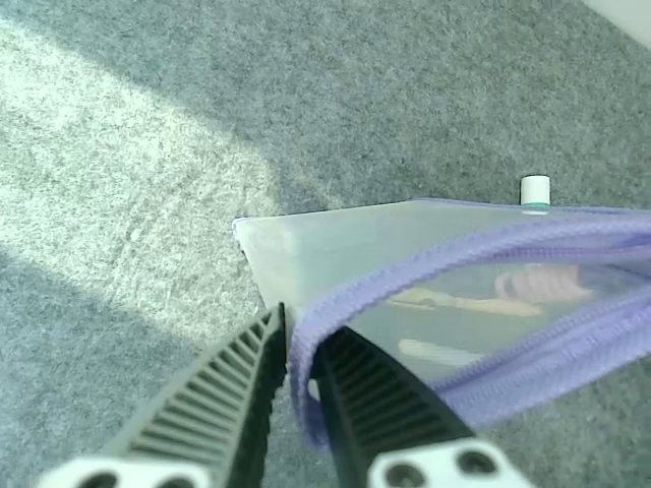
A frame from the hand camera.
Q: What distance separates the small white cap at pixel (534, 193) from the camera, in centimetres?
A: About 33.8 cm
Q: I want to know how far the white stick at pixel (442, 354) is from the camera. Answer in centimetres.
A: About 29.3 cm
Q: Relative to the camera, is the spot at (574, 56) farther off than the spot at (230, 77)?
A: Yes
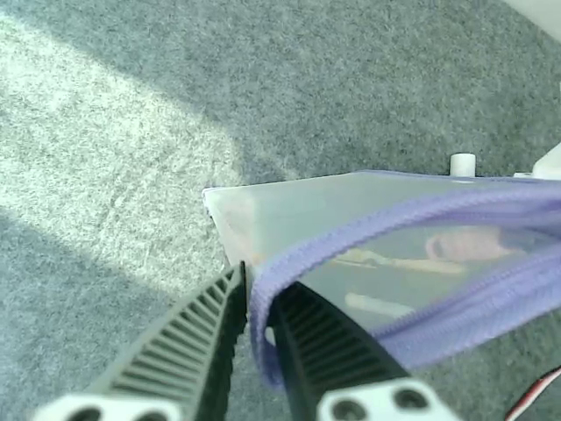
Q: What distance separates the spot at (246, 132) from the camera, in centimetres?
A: About 30.9 cm
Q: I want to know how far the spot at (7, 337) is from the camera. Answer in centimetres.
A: About 25.5 cm
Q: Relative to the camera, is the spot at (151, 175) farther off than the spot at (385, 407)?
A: Yes
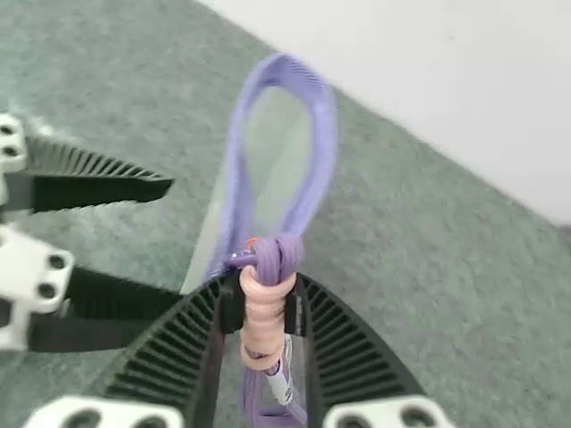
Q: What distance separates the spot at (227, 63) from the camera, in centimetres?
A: About 46.8 cm
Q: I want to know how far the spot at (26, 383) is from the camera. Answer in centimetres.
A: About 26.6 cm
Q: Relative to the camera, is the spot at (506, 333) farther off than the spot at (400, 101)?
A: No
